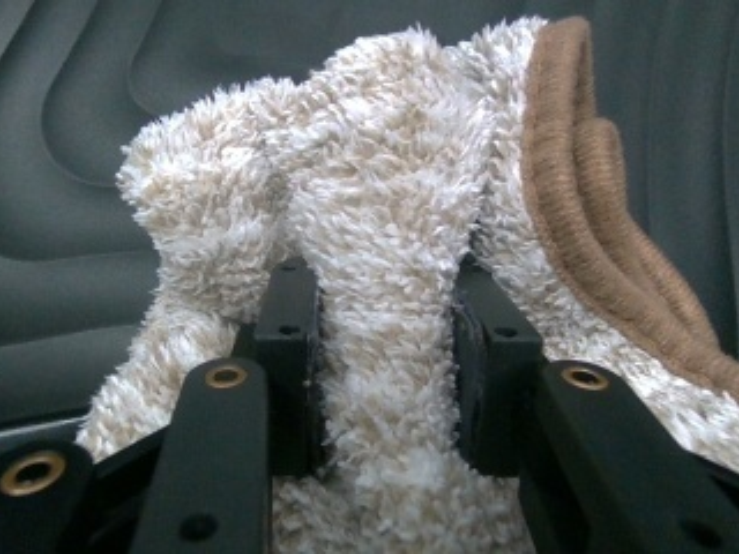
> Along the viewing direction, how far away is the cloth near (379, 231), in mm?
103 mm from the camera.
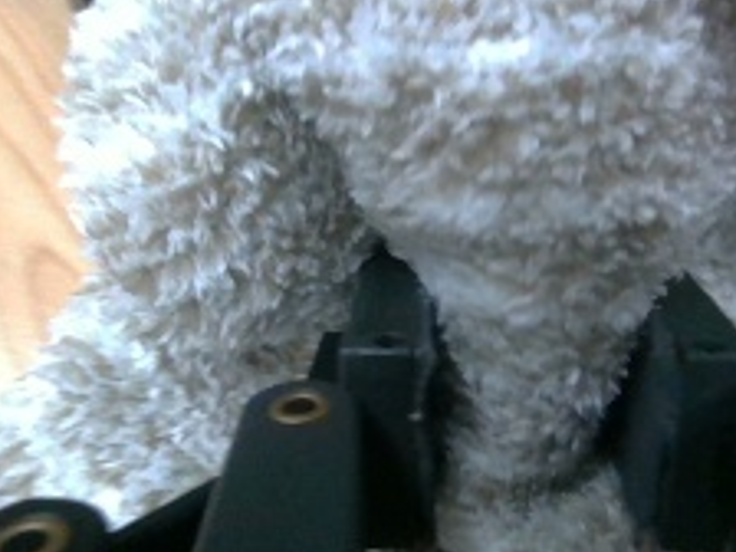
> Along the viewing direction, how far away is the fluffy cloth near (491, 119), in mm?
73 mm from the camera.
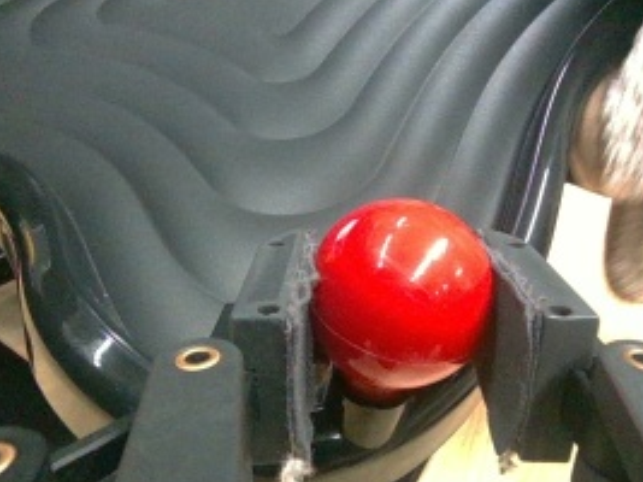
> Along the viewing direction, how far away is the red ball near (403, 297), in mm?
82 mm from the camera.
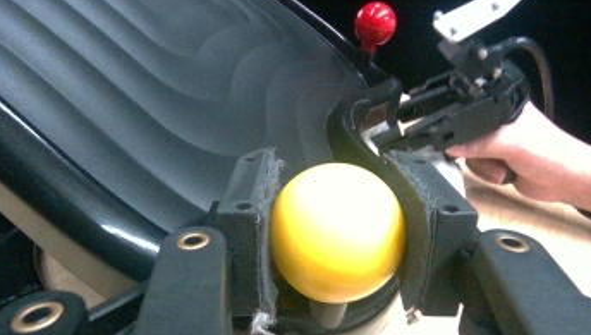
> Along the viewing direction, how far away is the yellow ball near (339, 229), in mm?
81 mm from the camera.
